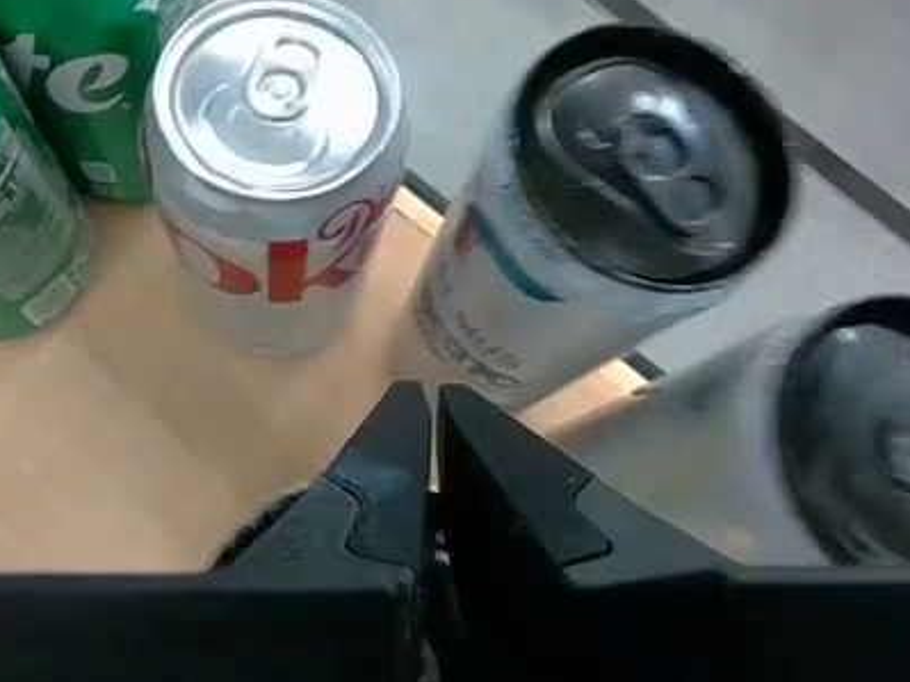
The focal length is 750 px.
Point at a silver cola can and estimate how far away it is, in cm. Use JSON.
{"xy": [277, 126], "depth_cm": 16.4}
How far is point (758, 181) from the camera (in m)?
0.134
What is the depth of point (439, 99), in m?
1.467
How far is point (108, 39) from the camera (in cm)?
18.8
